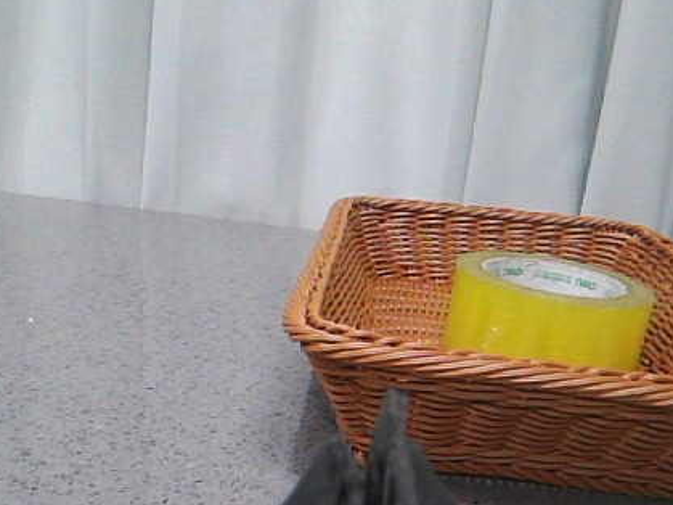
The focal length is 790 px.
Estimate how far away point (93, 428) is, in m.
0.351
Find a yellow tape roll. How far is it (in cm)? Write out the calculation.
Position in the image: (519, 304)
Endpoints: (452, 295), (647, 322)
Span in pixels = sqrt((647 - 452)^2 + (322 - 295)^2) = 197 px
True span ≈ 10.4 cm
Depth = focal length * true span / span in pixels = 790 * 10.4 / 197 = 41.7 cm
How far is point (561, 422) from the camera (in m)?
0.310
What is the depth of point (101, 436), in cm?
34.6
